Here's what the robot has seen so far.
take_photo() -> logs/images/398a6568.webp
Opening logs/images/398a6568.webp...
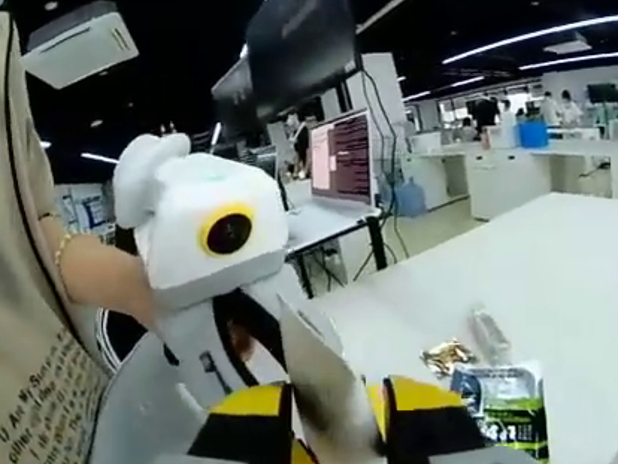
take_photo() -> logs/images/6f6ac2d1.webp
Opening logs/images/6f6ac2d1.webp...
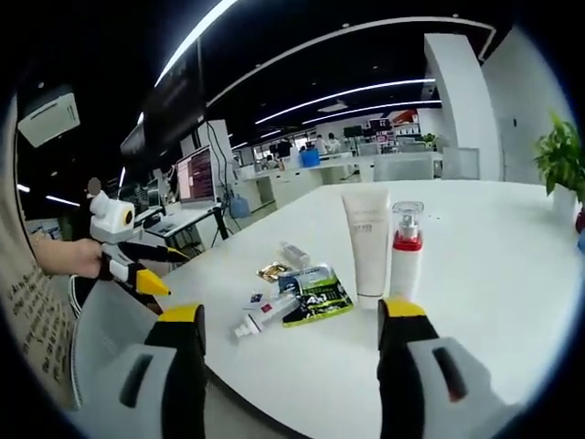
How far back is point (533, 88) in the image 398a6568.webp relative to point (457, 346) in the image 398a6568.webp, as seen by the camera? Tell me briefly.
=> Close to 374.1cm.
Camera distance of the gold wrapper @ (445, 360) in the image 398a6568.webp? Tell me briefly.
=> It's 36.7cm away.
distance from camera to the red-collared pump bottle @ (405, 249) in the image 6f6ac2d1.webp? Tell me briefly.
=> The camera is 19.1cm from the red-collared pump bottle @ (405, 249) in the image 6f6ac2d1.webp.
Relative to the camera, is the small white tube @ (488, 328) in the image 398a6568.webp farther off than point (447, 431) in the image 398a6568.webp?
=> Yes.
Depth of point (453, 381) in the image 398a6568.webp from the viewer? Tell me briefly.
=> I'd say 32.2cm.
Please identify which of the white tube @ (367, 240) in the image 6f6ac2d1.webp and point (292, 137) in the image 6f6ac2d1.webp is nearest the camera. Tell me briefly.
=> The white tube @ (367, 240) in the image 6f6ac2d1.webp is closer.
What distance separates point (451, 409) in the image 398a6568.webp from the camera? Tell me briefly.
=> It's about 7.8cm away.
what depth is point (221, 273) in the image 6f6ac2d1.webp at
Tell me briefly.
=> Point (221, 273) in the image 6f6ac2d1.webp sits about 48.3cm away.
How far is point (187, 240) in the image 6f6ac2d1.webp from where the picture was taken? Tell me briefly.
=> It's 210.0cm away.
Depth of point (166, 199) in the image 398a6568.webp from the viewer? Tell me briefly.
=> The depth is 12.2cm.
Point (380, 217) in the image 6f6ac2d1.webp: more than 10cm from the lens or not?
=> Yes.
